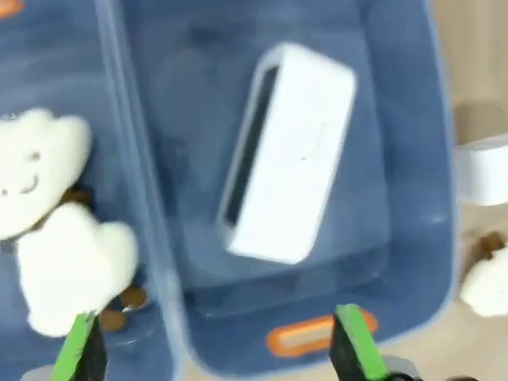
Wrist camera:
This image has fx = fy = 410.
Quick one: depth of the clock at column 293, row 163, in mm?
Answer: around 243 millimeters
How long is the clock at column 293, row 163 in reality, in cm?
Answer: around 13.5 centimeters
